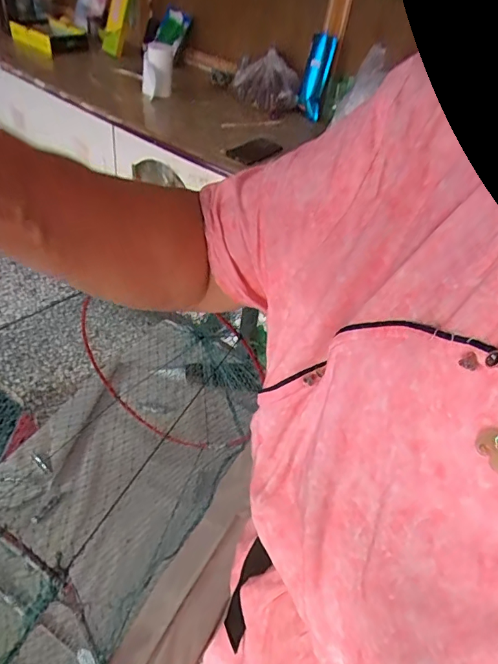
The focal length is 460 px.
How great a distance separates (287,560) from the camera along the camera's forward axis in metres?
0.312

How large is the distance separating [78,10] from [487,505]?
7.524 feet

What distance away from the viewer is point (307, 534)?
0.879 feet

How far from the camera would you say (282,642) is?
0.335 metres

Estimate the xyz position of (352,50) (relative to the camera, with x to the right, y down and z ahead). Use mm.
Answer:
(299, -812, 1323)

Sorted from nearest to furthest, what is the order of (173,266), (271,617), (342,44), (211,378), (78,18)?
(173,266) < (271,617) < (211,378) < (342,44) < (78,18)

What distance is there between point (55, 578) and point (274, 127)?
1.377m

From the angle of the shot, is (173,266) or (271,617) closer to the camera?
(173,266)

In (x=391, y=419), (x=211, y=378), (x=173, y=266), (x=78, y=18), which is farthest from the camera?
(x=78, y=18)

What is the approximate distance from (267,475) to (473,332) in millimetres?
168

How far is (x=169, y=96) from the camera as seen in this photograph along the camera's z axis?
1.484 metres

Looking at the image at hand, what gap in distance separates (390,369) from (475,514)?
0.254ft

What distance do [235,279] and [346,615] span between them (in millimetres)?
211

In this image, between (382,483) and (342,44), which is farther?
(342,44)

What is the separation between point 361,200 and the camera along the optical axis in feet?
0.811

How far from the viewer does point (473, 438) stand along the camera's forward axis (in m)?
0.207

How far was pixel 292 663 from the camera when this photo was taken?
323 millimetres

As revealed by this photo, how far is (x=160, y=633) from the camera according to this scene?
0.441m

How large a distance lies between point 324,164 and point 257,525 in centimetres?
23.8

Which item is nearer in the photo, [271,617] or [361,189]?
[361,189]

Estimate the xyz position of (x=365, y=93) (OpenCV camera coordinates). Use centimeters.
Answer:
(25.2, -51.4, 99.0)

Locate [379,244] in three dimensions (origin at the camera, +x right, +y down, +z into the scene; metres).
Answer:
(0.069, -0.046, 0.244)

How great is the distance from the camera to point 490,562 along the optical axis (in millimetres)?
200
